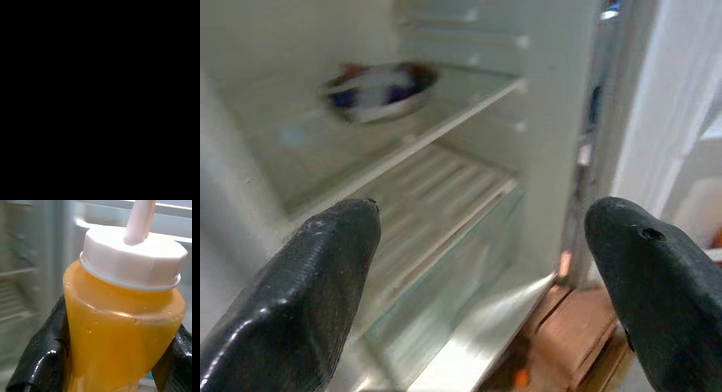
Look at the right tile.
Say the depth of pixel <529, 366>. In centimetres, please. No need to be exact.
About 77 centimetres
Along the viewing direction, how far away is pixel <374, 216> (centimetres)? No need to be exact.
About 10 centimetres
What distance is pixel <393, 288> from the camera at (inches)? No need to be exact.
About 16 inches
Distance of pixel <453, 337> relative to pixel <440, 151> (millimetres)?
About 345 millimetres
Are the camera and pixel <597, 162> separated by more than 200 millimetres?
Yes
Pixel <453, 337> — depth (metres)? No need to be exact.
About 0.60 metres
